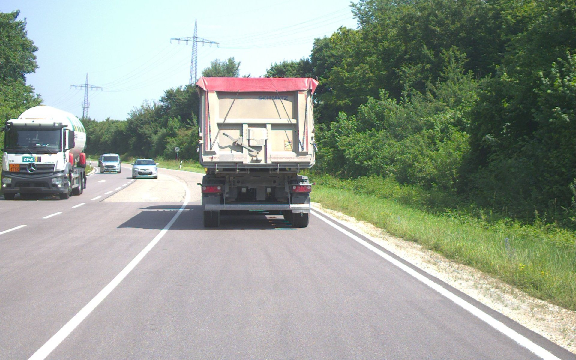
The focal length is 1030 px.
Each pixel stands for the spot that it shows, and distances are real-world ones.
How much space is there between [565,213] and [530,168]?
2.52 meters

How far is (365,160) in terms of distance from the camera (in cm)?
5201

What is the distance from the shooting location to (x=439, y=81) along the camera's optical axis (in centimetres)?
5212

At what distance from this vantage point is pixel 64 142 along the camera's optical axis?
39907mm

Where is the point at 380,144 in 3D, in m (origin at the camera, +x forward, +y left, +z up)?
(52.60, -4.84, 1.61)

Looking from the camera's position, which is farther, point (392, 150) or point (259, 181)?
point (392, 150)

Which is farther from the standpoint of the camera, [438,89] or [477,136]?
[438,89]

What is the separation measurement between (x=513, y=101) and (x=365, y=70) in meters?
31.9

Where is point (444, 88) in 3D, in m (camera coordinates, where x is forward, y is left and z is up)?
(55.29, -8.54, 4.68)

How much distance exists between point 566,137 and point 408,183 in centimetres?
1675

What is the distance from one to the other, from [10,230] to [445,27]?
144 feet

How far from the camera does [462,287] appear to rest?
1297 cm

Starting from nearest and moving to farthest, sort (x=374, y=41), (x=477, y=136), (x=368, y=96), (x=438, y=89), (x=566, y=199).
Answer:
(x=566, y=199), (x=477, y=136), (x=438, y=89), (x=374, y=41), (x=368, y=96)

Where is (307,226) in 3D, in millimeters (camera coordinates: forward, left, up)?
(22914, -476, -1113)

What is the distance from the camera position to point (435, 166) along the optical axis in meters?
39.5

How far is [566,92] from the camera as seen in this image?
26.9 m

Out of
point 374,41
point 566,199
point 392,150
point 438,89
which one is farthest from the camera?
point 374,41

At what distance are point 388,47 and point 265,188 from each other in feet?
152

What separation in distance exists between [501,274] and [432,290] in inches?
125

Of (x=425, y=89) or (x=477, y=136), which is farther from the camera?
(x=425, y=89)

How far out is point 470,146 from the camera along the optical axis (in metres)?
37.1

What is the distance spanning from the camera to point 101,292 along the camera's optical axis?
11891mm

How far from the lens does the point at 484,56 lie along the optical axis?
63.3 metres
